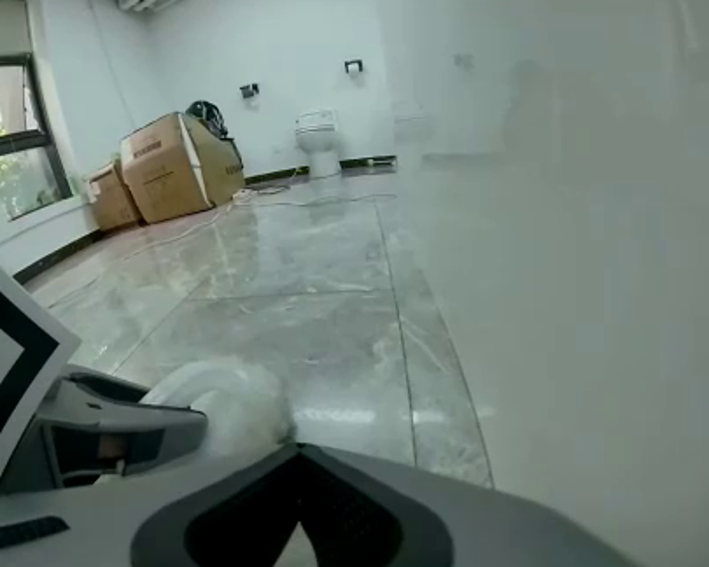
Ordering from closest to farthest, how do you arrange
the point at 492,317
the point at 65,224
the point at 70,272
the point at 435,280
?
the point at 492,317 < the point at 435,280 < the point at 70,272 < the point at 65,224

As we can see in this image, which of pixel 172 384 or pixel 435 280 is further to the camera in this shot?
pixel 435 280

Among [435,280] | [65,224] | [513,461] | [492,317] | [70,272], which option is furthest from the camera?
[65,224]

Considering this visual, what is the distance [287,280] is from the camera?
1.557 feet

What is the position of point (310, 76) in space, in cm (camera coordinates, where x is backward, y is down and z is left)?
(-239.1, -215.7, 35.9)

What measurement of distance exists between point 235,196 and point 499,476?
2.105 m

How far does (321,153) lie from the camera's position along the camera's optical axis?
2205 mm

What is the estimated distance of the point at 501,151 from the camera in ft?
0.559

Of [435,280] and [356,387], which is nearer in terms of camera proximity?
[356,387]

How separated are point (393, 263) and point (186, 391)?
41.6 cm

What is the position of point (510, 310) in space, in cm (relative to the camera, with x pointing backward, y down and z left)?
(-17.6, 1.6, -10.9)

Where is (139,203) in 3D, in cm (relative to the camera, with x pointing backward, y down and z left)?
(-145.7, -61.4, 146.9)

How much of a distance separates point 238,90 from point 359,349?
128.99 inches

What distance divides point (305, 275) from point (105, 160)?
257.1cm

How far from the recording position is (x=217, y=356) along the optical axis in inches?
11.79

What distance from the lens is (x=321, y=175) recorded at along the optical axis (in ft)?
7.528

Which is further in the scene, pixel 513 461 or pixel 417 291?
pixel 417 291

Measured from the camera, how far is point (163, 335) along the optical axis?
345mm

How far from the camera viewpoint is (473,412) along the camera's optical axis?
0.714 ft

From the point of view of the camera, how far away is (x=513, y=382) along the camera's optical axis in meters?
0.163

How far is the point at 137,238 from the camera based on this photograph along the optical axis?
1161mm

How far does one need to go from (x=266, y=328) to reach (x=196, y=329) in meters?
0.121

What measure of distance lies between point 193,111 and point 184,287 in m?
2.026
